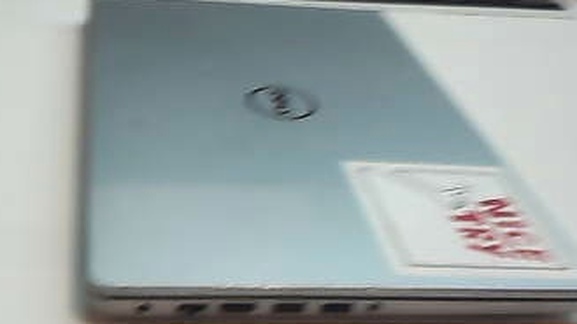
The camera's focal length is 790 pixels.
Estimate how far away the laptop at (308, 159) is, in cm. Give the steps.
Physical size ≈ 22.7 cm
Opposite edges: (83, 159), (500, 159)
Size in pixels = 500 - 83 = 417 px
Depth = focal length · physical size / size in pixels = 790 · 22.7 / 417 = 43.0 cm
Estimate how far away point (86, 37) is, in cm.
56.9
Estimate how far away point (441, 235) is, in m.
0.37
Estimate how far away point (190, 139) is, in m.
0.42
